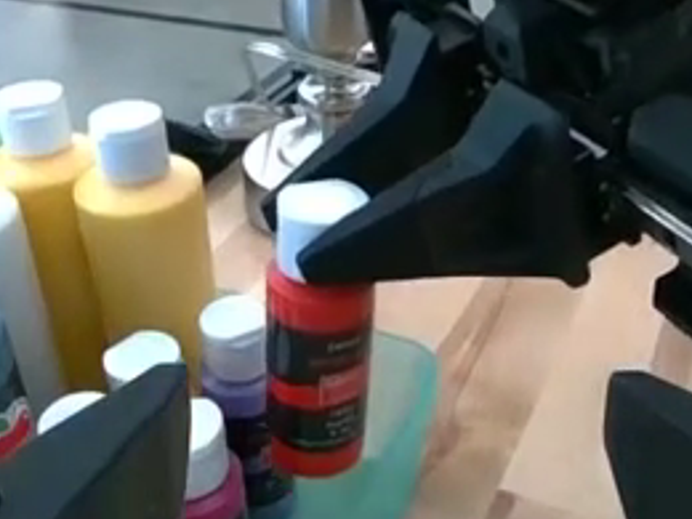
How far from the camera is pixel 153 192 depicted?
1.048 feet

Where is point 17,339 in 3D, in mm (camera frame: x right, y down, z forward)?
(-126, 31, 326)

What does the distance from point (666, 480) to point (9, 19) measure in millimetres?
3800

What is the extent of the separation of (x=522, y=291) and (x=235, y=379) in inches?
8.95

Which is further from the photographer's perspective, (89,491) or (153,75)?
(153,75)

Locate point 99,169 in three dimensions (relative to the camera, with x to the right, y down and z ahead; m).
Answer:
(-0.091, -0.034, 0.317)

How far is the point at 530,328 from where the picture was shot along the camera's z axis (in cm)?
46.5

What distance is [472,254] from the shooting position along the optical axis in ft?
0.79

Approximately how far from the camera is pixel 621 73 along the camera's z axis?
23.5 cm

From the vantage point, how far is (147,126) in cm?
31.1

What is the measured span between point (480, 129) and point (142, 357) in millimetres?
142

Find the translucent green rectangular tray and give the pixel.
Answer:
(355, 485)

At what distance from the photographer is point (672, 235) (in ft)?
0.69

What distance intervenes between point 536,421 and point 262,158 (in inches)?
10.03

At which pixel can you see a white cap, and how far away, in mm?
[320,222], 239 mm

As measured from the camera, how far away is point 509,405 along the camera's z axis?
0.42m

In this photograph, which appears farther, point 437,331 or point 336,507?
point 437,331

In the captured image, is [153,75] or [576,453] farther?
[153,75]

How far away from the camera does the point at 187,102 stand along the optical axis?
9.075ft
